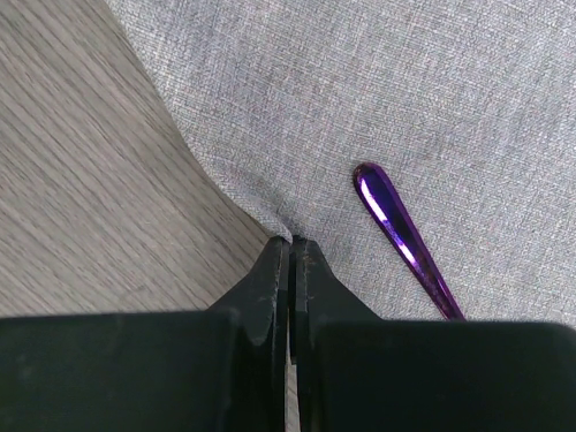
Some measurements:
1. the surface at [265, 293] vs the napkin seen at [429, 50], which is further away
the napkin seen at [429, 50]
2. I need to know if the surface at [152, 75] is closer than 6 cm to the camera. Write 1 for yes and 0 for no.
0
3. Work out how far the surface at [152, 75] is from the utensil seen at [400, 234]. In centimeters, please.
about 9.2 cm
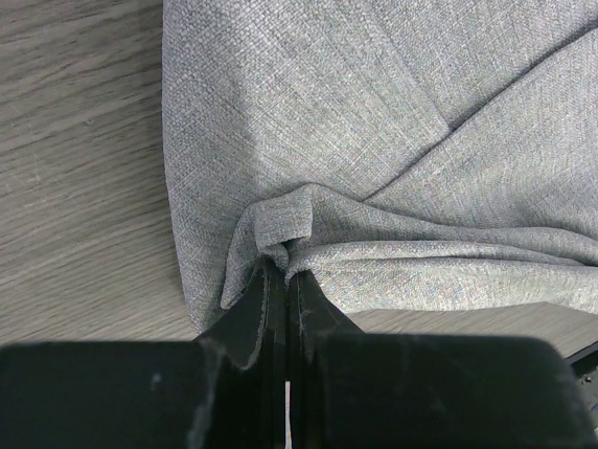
4. I need to know if the light grey napkin seen at [377, 102] is closer than 5 cm to the camera. Write 1 for yes and 0 for no.
0
5. Work out how far the light grey napkin seen at [377, 102] is from the surface at [160, 385]. In centimeters, please.
about 12.2 cm
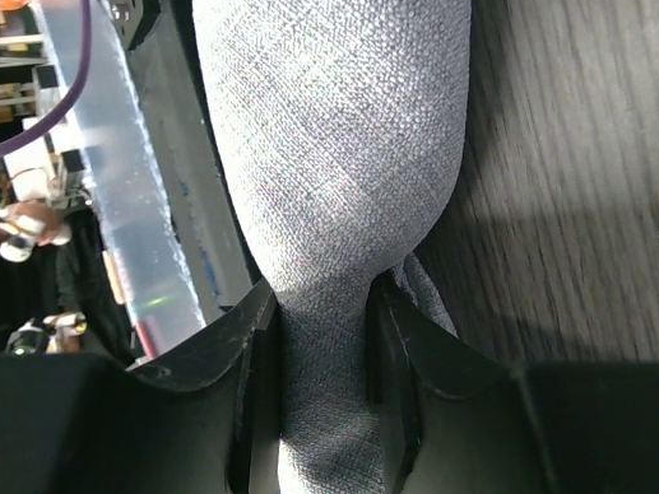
6. I need to know if the surface at [306, 313] is closer than 8 cm to the camera. Write 1 for yes and 0 for no.
0
7. Work out how far the surface at [306, 313] is from the napkin seen at [339, 85]. In centimeters, please.
about 5.0 cm
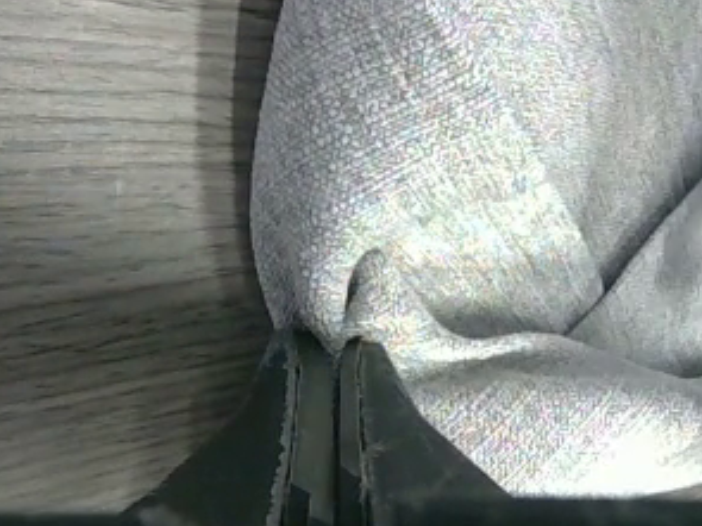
8. I need to know if the napkin seen at [612, 70] is closer than 38 cm to the camera. Write 1 for yes and 0 for no.
1
9. Work out how far the surface at [224, 94] is from the surface at [591, 332]. In centimeters, please.
about 10.4 cm
